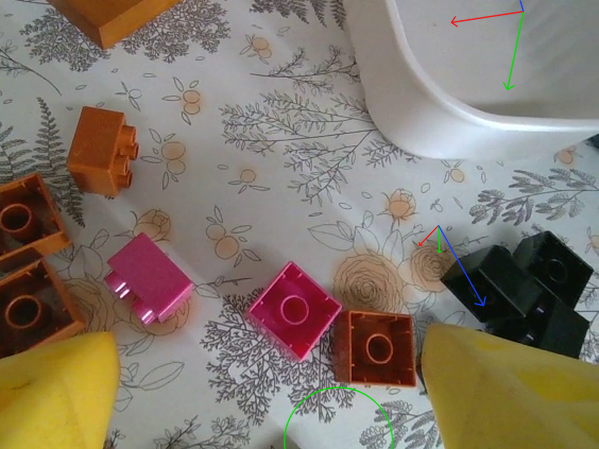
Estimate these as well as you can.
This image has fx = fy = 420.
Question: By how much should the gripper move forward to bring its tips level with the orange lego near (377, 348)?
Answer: The orange lego near (377, 348): 72 millimetres.

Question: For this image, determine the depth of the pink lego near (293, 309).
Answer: It's roughly 187 millimetres from the lens.

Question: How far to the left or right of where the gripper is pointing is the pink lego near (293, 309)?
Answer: Something like 12 millimetres to the right.

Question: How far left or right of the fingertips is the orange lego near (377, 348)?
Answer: Close to 51 millimetres to the right.

